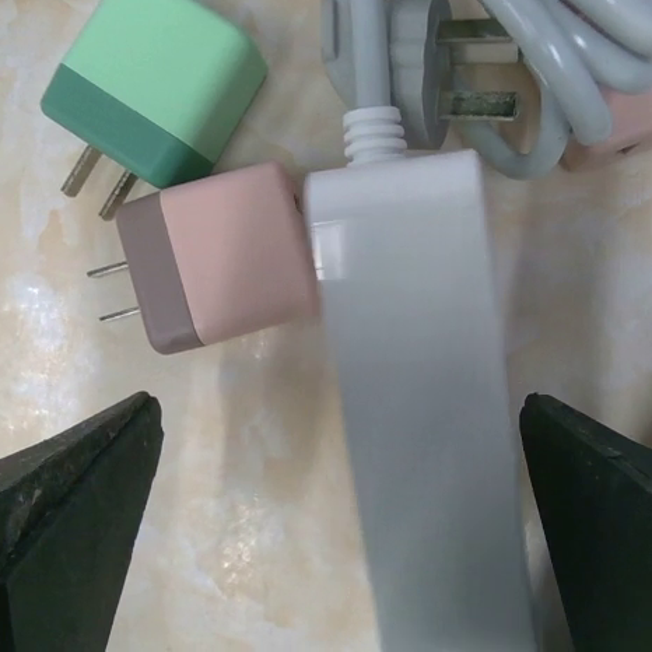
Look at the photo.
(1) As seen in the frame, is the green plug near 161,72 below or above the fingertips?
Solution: above
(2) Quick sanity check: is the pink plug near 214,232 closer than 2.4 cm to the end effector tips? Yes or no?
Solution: no
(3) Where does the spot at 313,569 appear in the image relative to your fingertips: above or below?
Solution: below
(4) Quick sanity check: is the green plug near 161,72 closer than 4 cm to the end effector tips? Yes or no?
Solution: no
